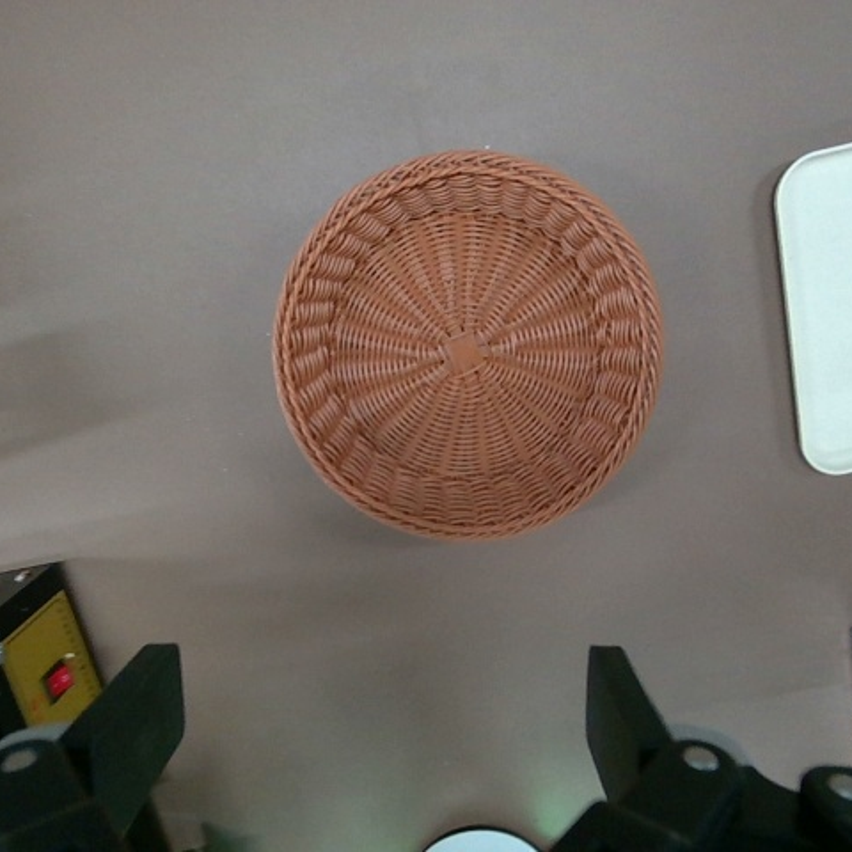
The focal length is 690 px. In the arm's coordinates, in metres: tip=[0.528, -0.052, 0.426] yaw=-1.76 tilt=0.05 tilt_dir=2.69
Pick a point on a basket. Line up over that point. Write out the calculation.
Basket: pixel (467, 345)
Spot straight below the gripper: (430, 391)
Error right in the image ~ 0.031 m
Error up in the image ~ 0.038 m
Image right, in the arm's axes = (cos(yaw), sin(yaw)) = (cos(-1.76), sin(-1.76)) = (-0.188, -0.982)
Image up, in the arm's axes = (-sin(yaw), cos(yaw)) = (0.982, -0.188)
Move = error right * image right + error up * image up = 0.031 * (-0.188, -0.982) + 0.038 * (0.982, -0.188) = (0.031, -0.038) m
Goal = tip + move = (0.528, -0.052) + (0.031, -0.038) = (0.559, -0.090) m
Length of the move = sqrt(0.031**2 + (-0.038)**2) = 0.049 m
Already lined up (within 0.02 m)? 0.049 >= 0.02, so no
